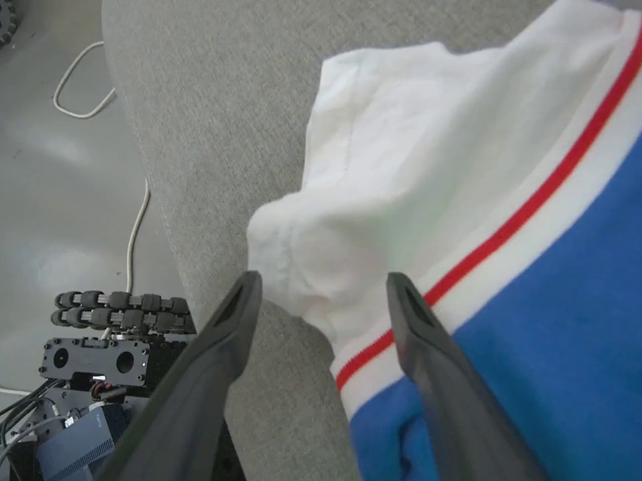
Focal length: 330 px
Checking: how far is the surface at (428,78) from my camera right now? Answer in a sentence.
The camera sees the surface at (428,78) at a depth of 131 millimeters.
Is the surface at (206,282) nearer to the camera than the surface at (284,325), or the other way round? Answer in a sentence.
Between the surface at (284,325) and the surface at (206,282), the one more in the foreground is the surface at (284,325).
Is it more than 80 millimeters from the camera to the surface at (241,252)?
yep
